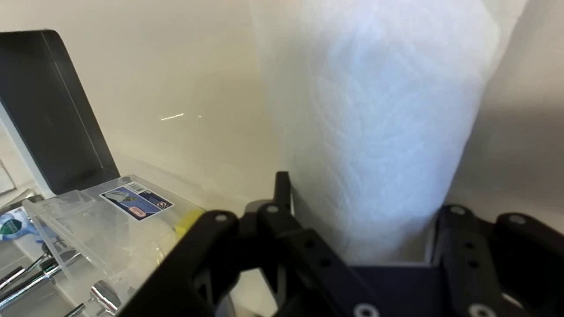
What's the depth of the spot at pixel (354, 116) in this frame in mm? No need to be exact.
Estimated at 126 mm.
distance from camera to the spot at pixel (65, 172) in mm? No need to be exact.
Estimated at 857 mm.
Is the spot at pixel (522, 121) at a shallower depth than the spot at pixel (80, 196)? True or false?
True.
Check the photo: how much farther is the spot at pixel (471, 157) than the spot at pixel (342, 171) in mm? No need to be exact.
30 mm.
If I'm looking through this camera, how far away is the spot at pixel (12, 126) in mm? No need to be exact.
That's 750 mm.
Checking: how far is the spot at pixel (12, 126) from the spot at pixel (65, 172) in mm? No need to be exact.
Around 164 mm, point to point.
